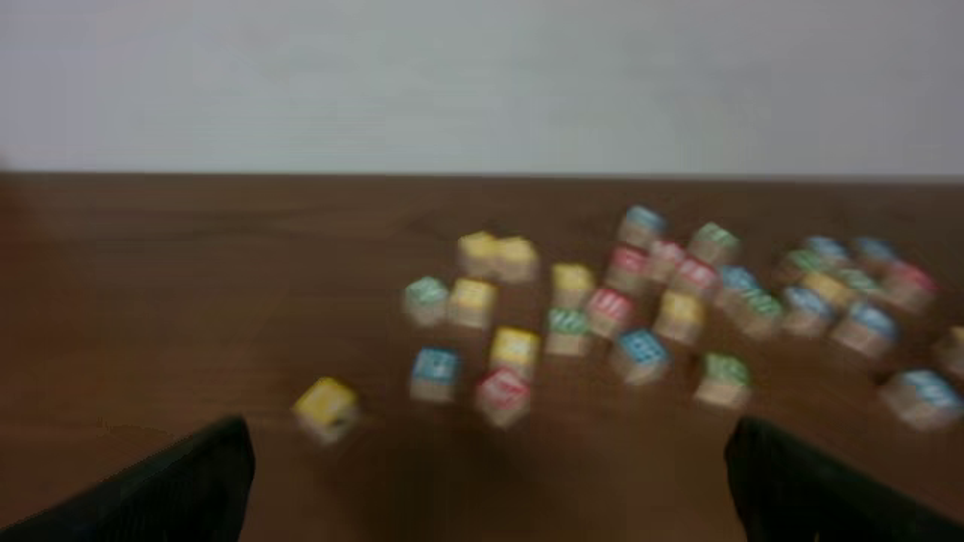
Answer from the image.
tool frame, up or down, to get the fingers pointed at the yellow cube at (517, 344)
down
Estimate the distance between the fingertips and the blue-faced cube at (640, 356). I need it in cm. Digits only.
34.3
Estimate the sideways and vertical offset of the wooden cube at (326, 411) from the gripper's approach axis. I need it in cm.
left 11.7, then down 17.8
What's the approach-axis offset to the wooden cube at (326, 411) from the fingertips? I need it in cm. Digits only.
20.6
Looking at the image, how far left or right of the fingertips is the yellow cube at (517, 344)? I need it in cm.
right 2.7
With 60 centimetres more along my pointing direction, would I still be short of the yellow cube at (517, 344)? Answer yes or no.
No.
